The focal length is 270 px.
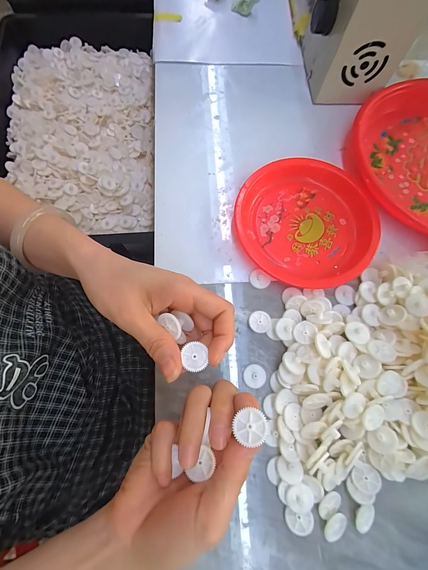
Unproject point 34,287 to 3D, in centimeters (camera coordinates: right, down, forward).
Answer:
(-17.2, 0.2, 25.7)

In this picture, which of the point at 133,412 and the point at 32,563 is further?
the point at 133,412

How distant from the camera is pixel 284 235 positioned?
0.297 metres

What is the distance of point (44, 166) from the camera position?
1.502 feet

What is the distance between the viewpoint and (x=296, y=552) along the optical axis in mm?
216

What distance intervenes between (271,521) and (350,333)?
17.2 cm

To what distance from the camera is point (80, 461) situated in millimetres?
298

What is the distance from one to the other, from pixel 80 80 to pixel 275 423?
0.671 meters

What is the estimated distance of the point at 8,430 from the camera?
21.6 centimetres

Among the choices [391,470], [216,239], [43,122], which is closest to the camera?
[391,470]

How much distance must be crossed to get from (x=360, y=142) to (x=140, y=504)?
410mm

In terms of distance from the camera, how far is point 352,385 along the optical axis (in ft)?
0.744

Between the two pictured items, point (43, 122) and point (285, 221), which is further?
point (43, 122)

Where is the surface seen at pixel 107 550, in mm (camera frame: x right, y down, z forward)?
(-68, 170, 172)

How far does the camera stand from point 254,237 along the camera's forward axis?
29.7 cm

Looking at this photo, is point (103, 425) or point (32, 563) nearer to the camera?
point (32, 563)

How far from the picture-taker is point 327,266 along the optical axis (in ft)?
0.937

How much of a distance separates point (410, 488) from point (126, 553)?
0.768ft

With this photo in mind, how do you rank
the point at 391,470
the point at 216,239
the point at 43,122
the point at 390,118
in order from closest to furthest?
the point at 391,470
the point at 216,239
the point at 390,118
the point at 43,122

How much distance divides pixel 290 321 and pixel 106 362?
0.228m

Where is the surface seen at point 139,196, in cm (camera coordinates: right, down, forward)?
(-12.6, -15.1, 45.7)

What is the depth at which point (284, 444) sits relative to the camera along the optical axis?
228mm

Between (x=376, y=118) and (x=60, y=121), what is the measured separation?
510 millimetres
